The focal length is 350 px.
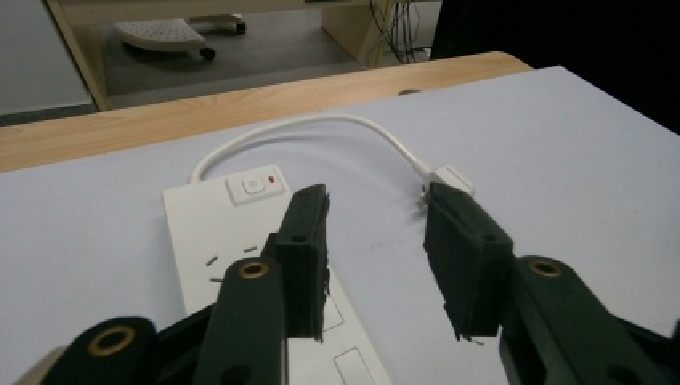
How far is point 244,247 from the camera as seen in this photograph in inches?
8.50

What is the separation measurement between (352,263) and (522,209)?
0.163m

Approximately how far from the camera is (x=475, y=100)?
417mm

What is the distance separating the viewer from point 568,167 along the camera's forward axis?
347 mm

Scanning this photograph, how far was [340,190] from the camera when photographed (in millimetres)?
293

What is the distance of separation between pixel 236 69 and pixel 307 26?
2.050 ft

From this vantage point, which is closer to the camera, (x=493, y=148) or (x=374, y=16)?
(x=493, y=148)

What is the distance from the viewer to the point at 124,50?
1600mm

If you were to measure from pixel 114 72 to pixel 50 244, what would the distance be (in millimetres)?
1558

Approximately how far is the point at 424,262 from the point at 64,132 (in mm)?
355

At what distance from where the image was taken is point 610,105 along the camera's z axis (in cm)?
44.5

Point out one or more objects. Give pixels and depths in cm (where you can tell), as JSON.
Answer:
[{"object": "plug", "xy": [449, 178]}, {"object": "strip", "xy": [217, 241], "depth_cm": 21.7}]

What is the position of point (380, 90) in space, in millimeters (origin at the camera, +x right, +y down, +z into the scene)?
(52, -131, 446)

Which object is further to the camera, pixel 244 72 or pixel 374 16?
pixel 244 72

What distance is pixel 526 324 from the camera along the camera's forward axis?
62 millimetres

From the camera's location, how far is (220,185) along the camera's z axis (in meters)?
0.249

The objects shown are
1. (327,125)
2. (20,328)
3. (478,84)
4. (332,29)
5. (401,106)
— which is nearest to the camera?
(20,328)

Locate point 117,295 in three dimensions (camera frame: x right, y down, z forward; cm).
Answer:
(-13.7, 6.3, 21.2)
